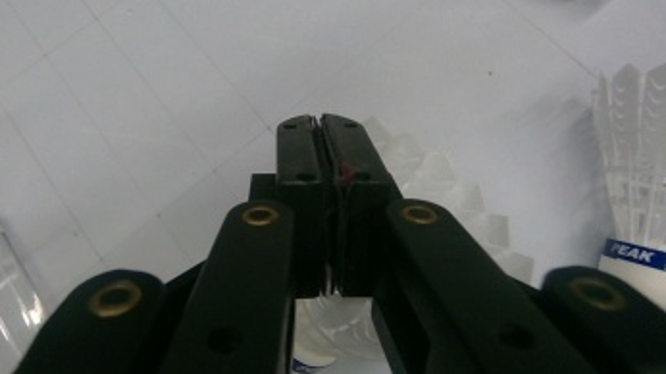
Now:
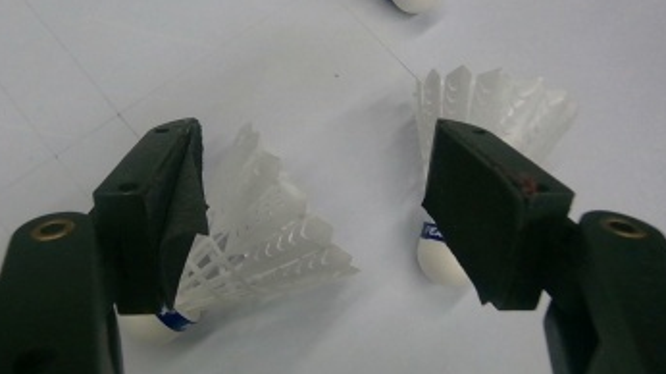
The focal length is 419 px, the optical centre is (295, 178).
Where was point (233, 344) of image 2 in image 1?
hidden
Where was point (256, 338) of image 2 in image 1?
hidden
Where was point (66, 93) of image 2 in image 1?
[219, 109]
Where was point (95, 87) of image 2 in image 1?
[245, 102]
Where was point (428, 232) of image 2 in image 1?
[616, 250]
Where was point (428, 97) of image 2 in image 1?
[618, 96]
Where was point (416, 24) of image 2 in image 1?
[584, 4]
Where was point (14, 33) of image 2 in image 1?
[171, 55]
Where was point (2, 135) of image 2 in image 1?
[168, 153]
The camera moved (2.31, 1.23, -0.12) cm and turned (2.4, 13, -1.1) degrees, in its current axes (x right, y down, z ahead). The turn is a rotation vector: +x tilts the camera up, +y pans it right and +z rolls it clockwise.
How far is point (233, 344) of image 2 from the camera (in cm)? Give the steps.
In image 1: hidden, so can't triangulate
Depth ≈ 15.8 cm
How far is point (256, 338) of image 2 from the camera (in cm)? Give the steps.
In image 1: hidden, so can't triangulate
Depth ≈ 16.0 cm
